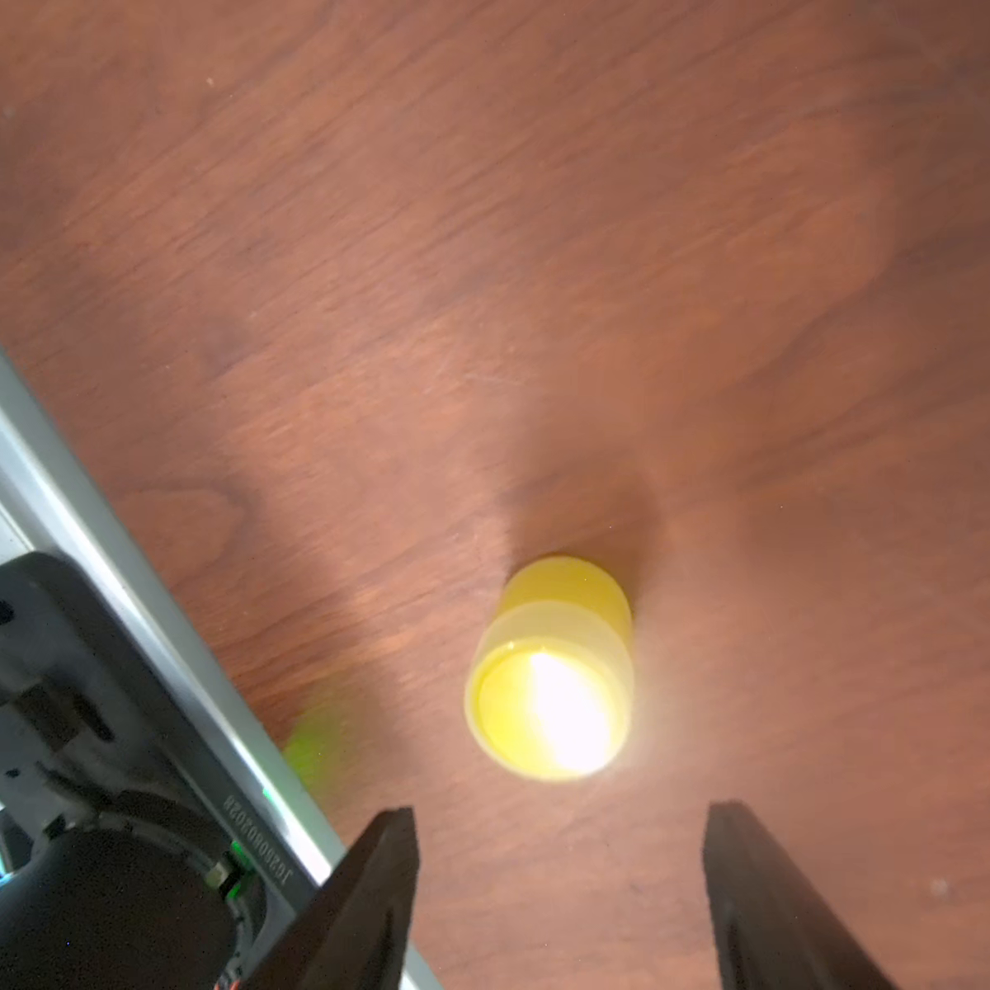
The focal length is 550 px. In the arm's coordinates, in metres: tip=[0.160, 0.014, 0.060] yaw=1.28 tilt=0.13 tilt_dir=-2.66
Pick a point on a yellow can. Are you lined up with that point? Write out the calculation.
Yellow can: pixel (552, 677)
Going straight down, the gripper lands at: (575, 746)
Error right in the picture ≈ -0.004 m
Error up in the picture ≈ 0.014 m
Picture right, in the arm's axes = (cos(yaw), sin(yaw)) = (cos(1.28), sin(1.28)) = (0.287, 0.958)
Picture up, in the arm's axes = (-sin(yaw), cos(yaw)) = (-0.958, 0.287)
Move = error right × picture right + error up × picture up = -0.004 × (0.287, 0.958) + 0.014 × (-0.958, 0.287) = (-0.015, 0.000) m
Target = tip + move = (0.160, 0.014) + (-0.015, 0.000) = (0.145, 0.014) m
Distance to move = √((-0.015)² + 0.000²) = 0.015 m
Lined up (within 0.02 m)? 0.015 < 0.02, so yes
